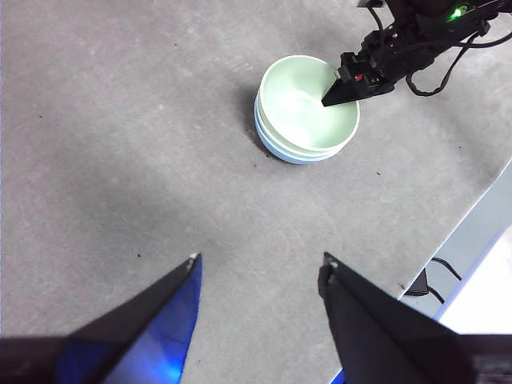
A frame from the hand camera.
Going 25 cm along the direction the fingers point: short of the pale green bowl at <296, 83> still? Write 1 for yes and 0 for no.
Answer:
1
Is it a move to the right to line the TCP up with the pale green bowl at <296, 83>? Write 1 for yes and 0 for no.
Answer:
1
